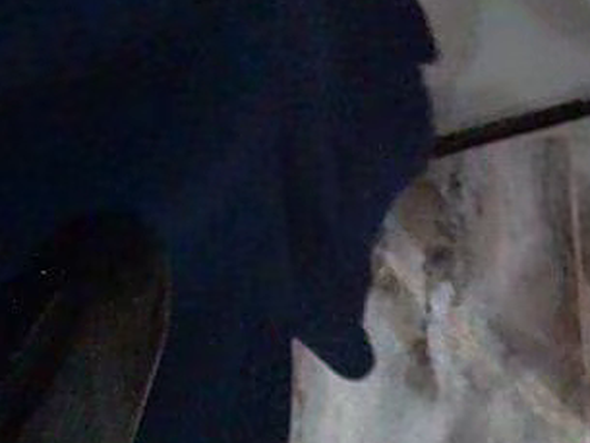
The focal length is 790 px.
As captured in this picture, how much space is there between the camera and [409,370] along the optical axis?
77.3cm

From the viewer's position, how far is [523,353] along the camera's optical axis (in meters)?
0.77

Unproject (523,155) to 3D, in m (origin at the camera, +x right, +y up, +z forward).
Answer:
(0.268, 0.077, 0.897)

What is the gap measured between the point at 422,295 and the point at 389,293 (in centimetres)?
3.5

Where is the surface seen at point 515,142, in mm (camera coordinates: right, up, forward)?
(262, 94, 908)

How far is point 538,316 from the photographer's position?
2.592 feet

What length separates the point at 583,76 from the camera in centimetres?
95.9

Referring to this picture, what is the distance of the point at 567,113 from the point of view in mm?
871

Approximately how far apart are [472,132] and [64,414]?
839 millimetres

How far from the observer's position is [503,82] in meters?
0.96

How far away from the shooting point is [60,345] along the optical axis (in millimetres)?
73

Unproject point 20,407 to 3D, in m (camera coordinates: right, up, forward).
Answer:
(-0.022, -0.015, 0.066)

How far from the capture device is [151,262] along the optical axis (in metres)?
0.10

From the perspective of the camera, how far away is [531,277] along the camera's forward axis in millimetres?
814
